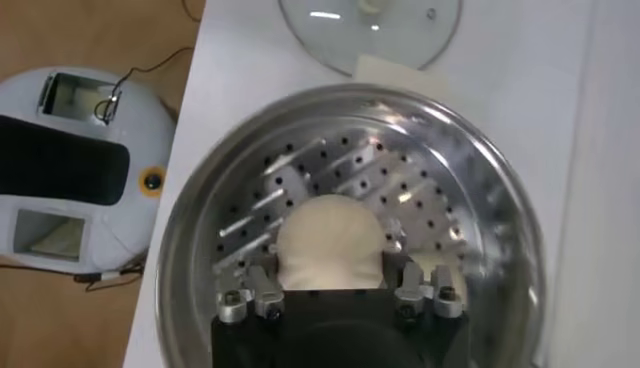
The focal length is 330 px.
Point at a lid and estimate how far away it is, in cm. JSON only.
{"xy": [401, 40], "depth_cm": 49.3}
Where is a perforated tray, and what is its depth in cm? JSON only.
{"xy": [330, 165], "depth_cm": 32.0}
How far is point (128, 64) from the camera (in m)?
1.203
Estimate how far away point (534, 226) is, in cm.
26.0
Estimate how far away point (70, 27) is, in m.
1.187
